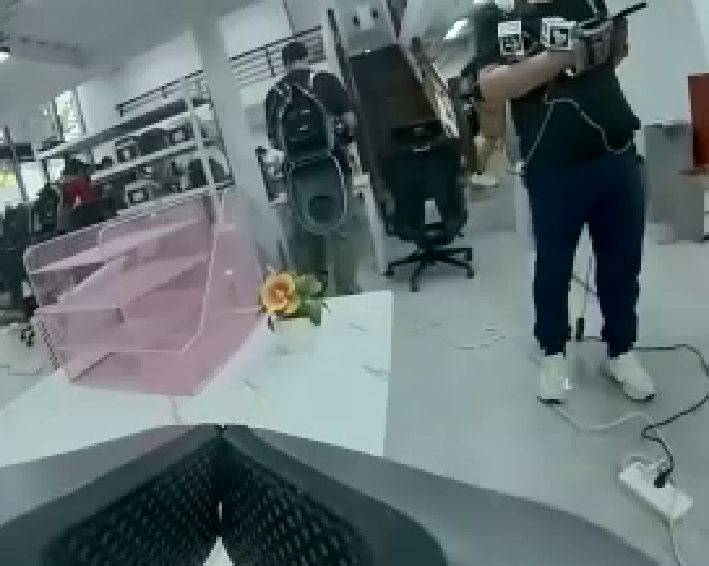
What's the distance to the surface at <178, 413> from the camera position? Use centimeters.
53.8 cm
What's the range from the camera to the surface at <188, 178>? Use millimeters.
3250 mm
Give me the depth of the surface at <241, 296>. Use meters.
0.734 m
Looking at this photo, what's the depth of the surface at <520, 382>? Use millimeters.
1745 mm
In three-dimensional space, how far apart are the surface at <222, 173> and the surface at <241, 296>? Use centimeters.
300.4 cm
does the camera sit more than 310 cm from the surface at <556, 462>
no
